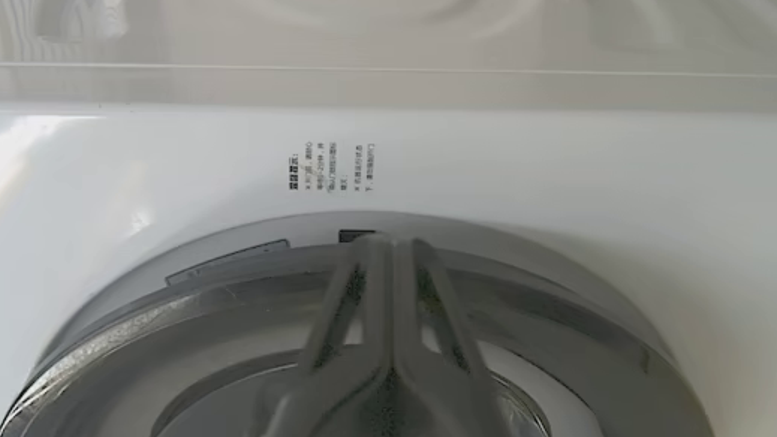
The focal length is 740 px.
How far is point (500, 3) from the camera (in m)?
0.487
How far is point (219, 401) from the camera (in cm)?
44.0
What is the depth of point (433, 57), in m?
0.412
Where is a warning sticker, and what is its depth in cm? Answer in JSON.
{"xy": [333, 166], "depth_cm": 38.6}
